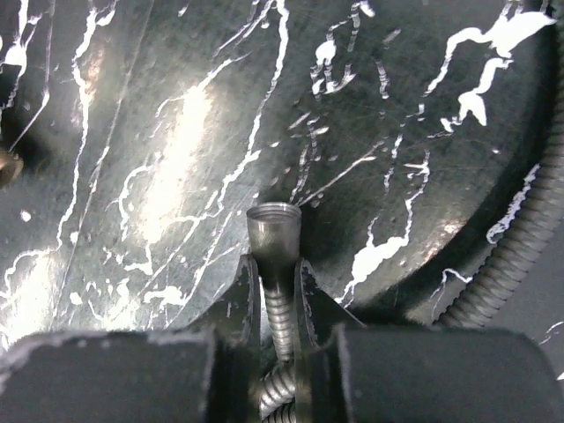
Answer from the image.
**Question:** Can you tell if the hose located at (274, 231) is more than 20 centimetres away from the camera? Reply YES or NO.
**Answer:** NO

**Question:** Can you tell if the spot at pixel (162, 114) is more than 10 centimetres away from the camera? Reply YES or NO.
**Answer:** YES

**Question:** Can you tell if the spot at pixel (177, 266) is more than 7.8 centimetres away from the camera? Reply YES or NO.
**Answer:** YES

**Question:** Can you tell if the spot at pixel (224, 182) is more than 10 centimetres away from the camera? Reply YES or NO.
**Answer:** YES

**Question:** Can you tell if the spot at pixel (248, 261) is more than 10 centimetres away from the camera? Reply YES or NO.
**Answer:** YES

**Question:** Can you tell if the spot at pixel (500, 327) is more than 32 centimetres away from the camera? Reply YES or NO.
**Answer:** NO

